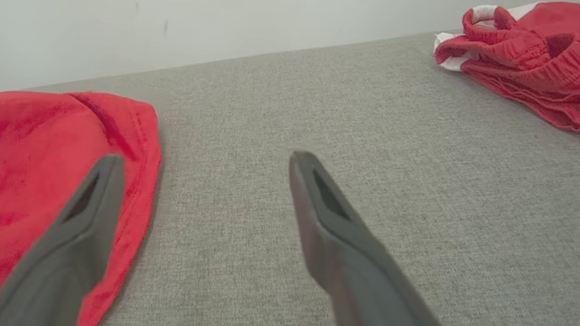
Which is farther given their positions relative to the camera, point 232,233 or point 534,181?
point 534,181

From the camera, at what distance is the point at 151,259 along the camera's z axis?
20.6 centimetres

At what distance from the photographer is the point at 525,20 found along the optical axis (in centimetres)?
35.3

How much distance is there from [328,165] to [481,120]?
0.359 ft

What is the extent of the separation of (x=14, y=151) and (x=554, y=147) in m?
0.332

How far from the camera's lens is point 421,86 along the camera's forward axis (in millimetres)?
337

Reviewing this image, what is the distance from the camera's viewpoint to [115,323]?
0.590 feet

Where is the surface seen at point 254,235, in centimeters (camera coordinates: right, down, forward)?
(-1.9, 3.8, 21.8)

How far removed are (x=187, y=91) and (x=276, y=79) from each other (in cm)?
8.1

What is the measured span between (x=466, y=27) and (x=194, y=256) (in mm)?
274

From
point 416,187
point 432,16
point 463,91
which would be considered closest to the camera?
point 416,187

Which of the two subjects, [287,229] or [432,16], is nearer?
[287,229]

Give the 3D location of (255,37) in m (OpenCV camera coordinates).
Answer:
(-0.050, -0.180, 0.587)

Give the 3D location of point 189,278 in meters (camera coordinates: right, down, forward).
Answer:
(-0.049, 0.057, 0.198)

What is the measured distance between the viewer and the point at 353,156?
266 mm

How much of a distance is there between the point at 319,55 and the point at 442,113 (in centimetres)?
16.2

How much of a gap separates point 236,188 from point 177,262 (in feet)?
0.197

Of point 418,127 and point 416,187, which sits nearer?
point 416,187

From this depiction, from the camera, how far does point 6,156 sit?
0.783ft

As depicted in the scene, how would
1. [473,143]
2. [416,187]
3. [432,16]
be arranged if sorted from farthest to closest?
1. [432,16]
2. [473,143]
3. [416,187]

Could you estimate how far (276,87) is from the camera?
35.2 cm

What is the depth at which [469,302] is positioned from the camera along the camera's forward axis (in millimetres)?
187

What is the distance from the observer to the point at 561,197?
9.18 inches
